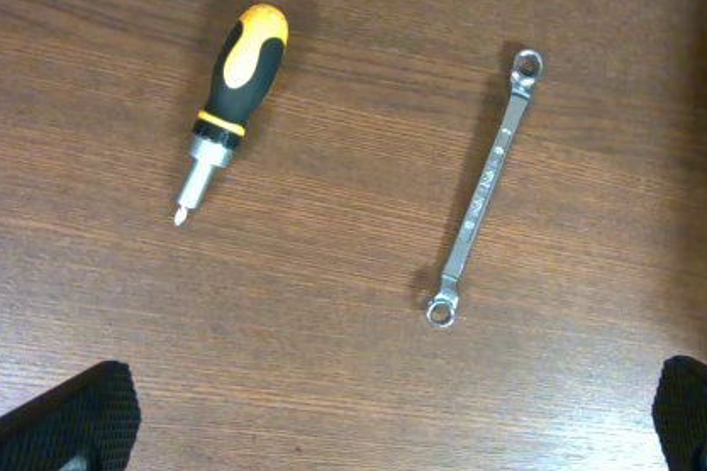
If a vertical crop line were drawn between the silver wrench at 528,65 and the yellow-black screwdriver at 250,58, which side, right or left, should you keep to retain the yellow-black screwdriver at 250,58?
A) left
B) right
A
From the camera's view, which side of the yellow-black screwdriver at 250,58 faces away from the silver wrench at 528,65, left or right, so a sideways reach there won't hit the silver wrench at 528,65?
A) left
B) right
A
